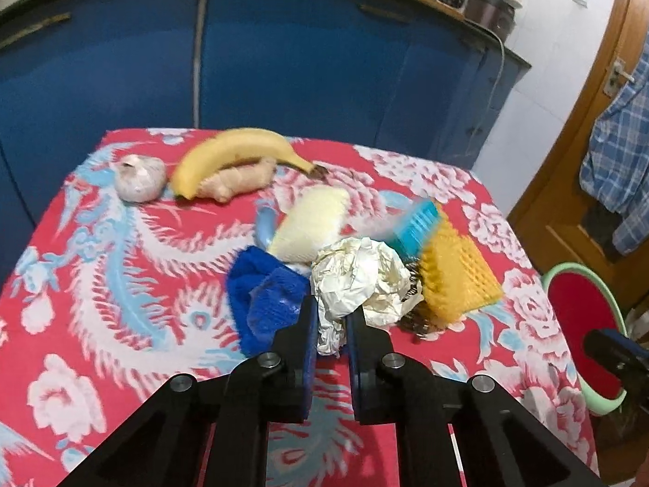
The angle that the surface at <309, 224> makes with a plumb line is 69°.
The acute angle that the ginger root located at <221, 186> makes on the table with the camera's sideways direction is 45°.
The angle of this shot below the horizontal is 47°.
